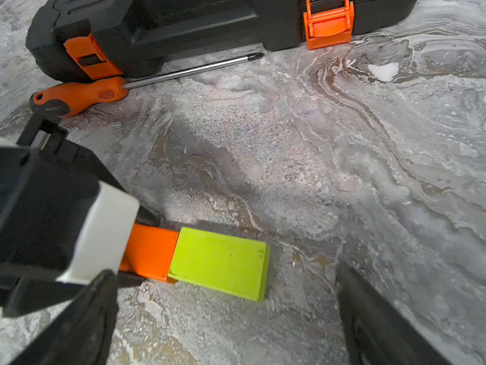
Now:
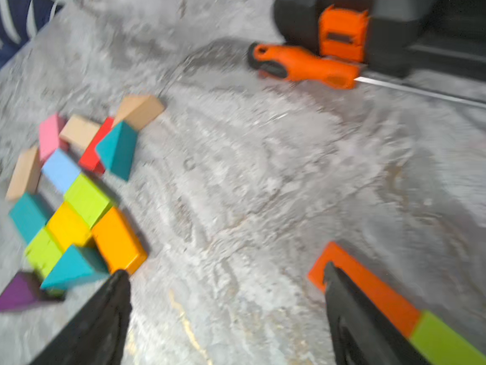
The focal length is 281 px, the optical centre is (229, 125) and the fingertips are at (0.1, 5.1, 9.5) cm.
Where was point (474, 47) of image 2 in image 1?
[166, 30]
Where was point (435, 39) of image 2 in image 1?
[146, 34]
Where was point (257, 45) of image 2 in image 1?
[35, 94]
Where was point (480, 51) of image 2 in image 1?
[169, 30]
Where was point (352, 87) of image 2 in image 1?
[124, 95]
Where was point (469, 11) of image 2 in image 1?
[164, 9]
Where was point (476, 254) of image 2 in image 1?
[218, 169]
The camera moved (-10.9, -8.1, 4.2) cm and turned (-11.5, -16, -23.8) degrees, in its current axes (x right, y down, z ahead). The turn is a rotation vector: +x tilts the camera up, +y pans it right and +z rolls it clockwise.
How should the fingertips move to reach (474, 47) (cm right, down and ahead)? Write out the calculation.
In image 1: (166, 30)
Lens distortion: small
Corrected for the turn = (166, 30) rotated by (11.5, 16, 23.8) degrees = (301, -40)
Disparity in x = 301 - 474 = -173 px
Pixels from centre = 301 - 229 = 72 px
Depth = (focal length * move right - pixels from centre * move ahead) / disparity = (281 * (-10.9) - 72 * 4.2) / (-173) = (-3062.9 - 302.4) / (-173) = -3365.3 / (-173) = 19.5 cm
Right of the camera ≈ 17.1 cm
Down from the camera ≈ -5.0 cm
Offset = (right, down, depth) - fingertips = (17.1, -5.0, 19.5) - (0.1, 5.1, 9.5) = (17.0, -10.1, 10.0) cm
Would closing now pinch that exact spot? no
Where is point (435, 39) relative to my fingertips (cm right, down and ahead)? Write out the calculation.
In image 1: (146, 34)
Lens distortion: small
Corrected for the turn = (146, 34) rotated by (11.5, 16, 23.8) degrees = (279, -41)
Disparity in x = 279 - 435 = -156 px
Pixels from centre = 279 - 229 = 50 px
Depth = (focal length * move right - pixels from centre * move ahead) / disparity = (281 * (-10.9) - 50 * 4.2) / (-156) = (-3062.9 - 210) / (-156) = -3272.9 / (-156) = 21.0 cm
Right of the camera ≈ 15.5 cm
Down from the camera ≈ -6.0 cm
Offset = (right, down, depth) - fingertips = (15.5, -6.0, 21.0) - (0.1, 5.1, 9.5) = (15.4, -11.1, 11.5) cm
Would closing now pinch that exact spot? no
